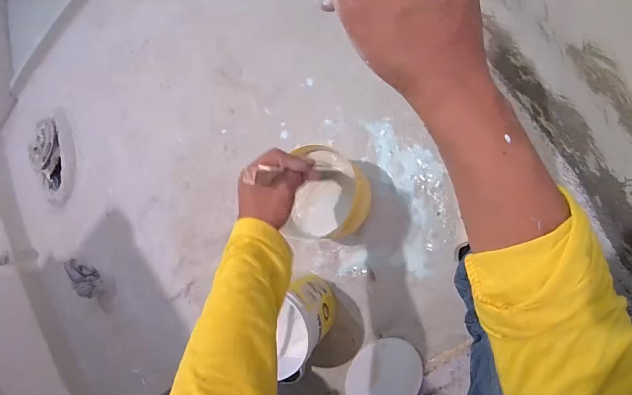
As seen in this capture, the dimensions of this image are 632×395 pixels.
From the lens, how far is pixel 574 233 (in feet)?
0.545

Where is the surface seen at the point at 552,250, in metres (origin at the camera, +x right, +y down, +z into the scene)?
(0.116, 0.023, 0.166)

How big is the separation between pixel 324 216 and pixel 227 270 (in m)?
0.321

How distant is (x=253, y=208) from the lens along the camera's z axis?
1.446 feet

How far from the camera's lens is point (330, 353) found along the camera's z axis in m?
0.812

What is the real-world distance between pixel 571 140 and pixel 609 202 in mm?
67

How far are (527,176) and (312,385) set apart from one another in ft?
2.544

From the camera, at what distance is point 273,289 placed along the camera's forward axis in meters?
0.422

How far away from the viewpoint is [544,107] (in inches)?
12.37

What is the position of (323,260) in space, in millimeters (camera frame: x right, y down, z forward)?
(15, 132, 817)

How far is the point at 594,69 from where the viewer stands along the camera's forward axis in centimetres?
19.8

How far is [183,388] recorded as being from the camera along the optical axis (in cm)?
32.0

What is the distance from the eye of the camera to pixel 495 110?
16.9 cm

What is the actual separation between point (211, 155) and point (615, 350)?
893mm

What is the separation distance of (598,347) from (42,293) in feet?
4.739

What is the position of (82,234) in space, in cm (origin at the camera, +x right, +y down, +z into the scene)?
(-72.7, 9.0, 106.8)

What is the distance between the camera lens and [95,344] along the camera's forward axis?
1022 mm
